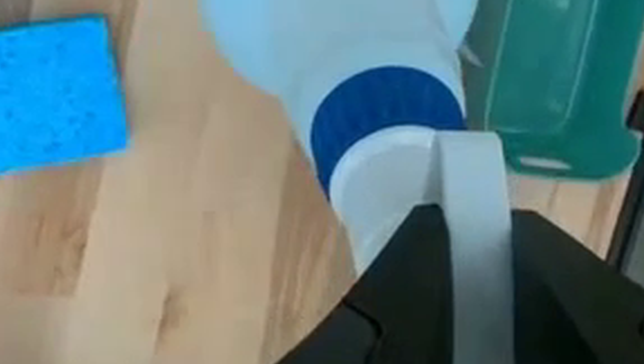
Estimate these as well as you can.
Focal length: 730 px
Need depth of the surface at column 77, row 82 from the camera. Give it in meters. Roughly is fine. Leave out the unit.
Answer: 0.34
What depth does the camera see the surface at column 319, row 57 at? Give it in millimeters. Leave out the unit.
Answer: 160
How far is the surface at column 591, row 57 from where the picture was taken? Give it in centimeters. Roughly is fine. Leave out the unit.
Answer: 41
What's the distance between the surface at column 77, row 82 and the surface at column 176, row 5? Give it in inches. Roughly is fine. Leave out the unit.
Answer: 2
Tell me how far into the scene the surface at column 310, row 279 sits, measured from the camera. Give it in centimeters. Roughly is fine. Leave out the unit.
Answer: 42
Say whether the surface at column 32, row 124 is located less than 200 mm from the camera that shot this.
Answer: No.
